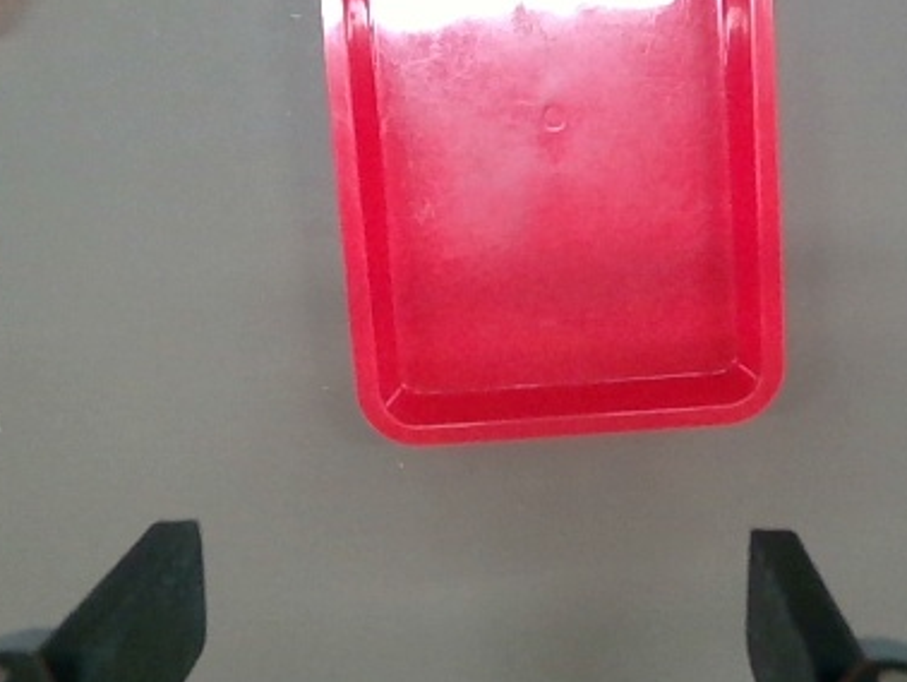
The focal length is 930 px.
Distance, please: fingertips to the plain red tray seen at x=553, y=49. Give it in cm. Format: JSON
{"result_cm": 44.3}
